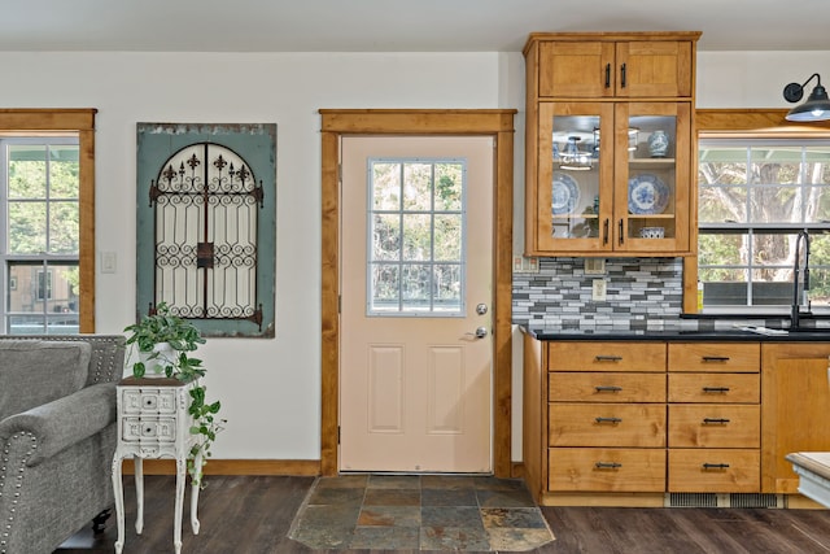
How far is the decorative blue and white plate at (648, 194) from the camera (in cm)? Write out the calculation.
Endpoints: (627, 193), (670, 193)
True size: about 22.2 cm
Apparent size = 670 - 627 = 43 px
Focal length: about 620 px
Depth = focal length * true size / apparent size = 620 * 22.2 / 43 = 320.1 cm
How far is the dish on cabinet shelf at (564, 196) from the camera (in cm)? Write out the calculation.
Endpoints: (562, 172), (562, 215)
True size: about 22.7 cm
Apparent size = 215 - 172 = 43 px
Depth = focal length * true size / apparent size = 620 * 22.7 / 43 = 327.3 cm
